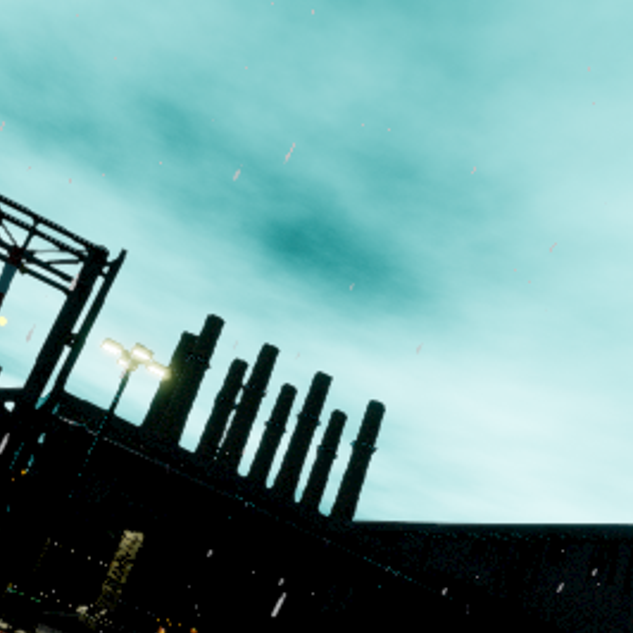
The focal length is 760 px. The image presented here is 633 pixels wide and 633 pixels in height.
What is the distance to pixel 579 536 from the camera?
4586 cm

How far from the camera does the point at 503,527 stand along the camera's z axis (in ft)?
168

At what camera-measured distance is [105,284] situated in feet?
53.6

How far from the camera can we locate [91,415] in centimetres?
3797

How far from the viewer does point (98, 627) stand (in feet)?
66.0

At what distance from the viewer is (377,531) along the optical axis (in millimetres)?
63484
